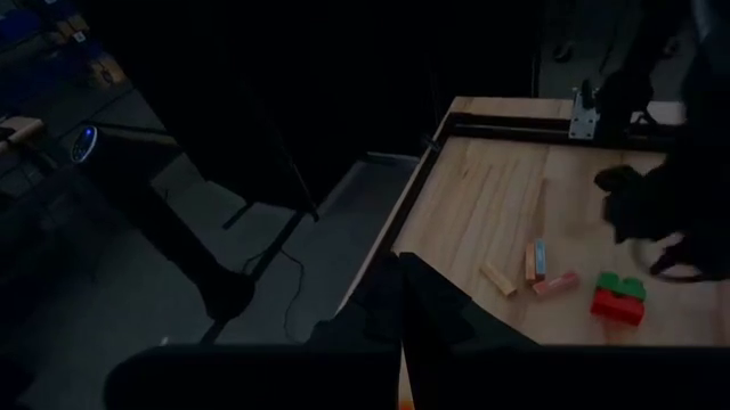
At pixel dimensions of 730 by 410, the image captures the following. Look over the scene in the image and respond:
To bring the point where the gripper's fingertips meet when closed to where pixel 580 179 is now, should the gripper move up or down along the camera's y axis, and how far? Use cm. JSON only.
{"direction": "up", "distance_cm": 8.1}

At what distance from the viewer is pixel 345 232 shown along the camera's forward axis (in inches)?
79.92

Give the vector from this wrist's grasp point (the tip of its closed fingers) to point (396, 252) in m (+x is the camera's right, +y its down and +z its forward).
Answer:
(0.049, 0.071, 0.651)

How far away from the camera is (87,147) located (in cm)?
115.5

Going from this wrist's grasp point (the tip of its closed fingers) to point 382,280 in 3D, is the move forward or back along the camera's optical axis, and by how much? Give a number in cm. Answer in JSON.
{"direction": "back", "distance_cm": 2.5}

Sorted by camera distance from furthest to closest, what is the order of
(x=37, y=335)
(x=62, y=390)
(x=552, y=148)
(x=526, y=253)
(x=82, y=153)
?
1. (x=37, y=335)
2. (x=62, y=390)
3. (x=82, y=153)
4. (x=552, y=148)
5. (x=526, y=253)

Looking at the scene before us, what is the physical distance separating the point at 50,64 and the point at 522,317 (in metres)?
5.822

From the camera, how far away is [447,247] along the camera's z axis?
735 mm

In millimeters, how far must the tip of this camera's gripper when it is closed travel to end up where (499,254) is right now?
637

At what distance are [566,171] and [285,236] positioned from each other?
1.624 metres

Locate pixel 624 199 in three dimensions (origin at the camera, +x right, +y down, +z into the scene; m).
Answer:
(0.302, -0.010, 0.430)

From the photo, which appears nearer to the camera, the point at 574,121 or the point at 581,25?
the point at 574,121

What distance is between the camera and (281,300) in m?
1.815

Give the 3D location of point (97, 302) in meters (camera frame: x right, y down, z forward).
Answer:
(-1.579, 0.548, 2.136)

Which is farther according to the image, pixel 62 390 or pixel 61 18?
pixel 61 18

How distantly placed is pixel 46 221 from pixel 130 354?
1.879 metres

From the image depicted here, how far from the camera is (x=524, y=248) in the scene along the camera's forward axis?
691 millimetres

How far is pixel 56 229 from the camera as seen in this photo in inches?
110.40

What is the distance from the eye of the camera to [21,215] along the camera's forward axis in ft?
7.259

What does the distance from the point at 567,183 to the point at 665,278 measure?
9.99 inches

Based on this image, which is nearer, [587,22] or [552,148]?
[552,148]

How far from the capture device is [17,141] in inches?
72.73

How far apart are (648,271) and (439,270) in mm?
342

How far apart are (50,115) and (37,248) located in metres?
2.474

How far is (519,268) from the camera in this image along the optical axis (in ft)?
2.184

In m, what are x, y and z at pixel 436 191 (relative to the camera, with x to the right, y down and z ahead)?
(0.158, -0.039, 0.849)

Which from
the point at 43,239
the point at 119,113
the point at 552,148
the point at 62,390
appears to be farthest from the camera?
the point at 119,113
